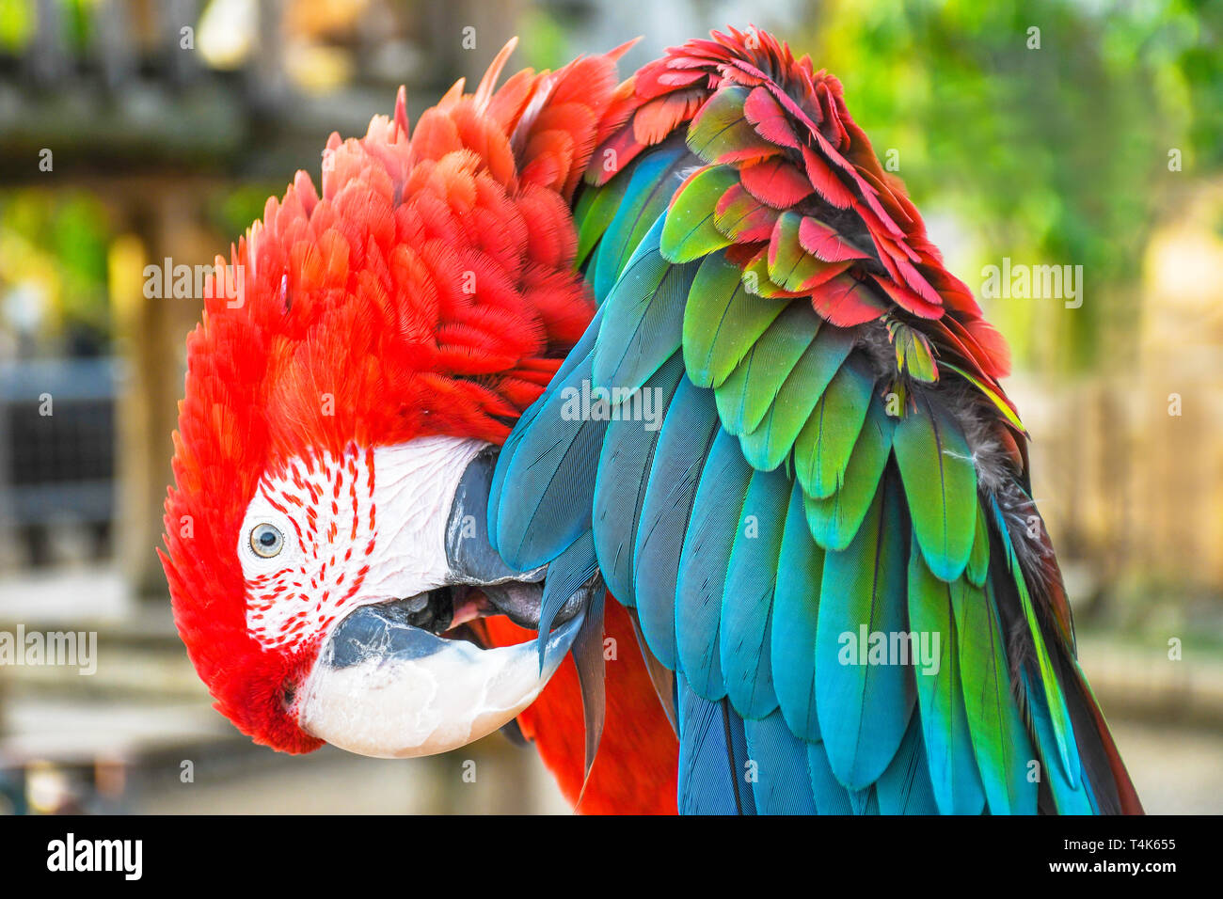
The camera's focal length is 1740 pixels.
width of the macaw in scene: 240 millimetres
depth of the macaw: 455 millimetres
